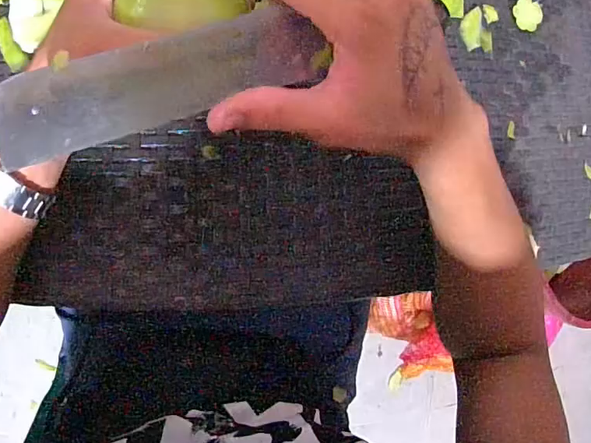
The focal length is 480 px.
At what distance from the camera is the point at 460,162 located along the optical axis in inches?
10.45

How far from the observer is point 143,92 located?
7.44 inches

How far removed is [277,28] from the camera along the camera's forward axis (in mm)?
227

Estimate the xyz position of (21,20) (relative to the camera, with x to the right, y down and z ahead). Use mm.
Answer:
(-201, -150, 295)

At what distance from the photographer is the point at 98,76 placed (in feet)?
0.579

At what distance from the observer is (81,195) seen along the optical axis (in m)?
0.313

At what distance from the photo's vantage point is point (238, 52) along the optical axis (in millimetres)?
215

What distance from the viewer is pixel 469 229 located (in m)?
0.282

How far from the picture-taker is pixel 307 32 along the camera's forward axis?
0.238 metres

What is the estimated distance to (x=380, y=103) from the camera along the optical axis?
237 millimetres
